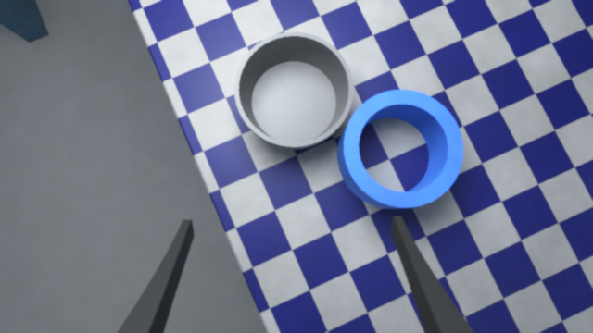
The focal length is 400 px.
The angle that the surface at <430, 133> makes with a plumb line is 0°.
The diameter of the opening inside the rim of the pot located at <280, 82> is 9 cm.
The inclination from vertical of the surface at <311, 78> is 90°.
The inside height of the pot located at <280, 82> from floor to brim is 4 cm.
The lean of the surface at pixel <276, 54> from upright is 12°.
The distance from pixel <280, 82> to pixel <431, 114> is 14 cm.
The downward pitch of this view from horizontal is 83°.
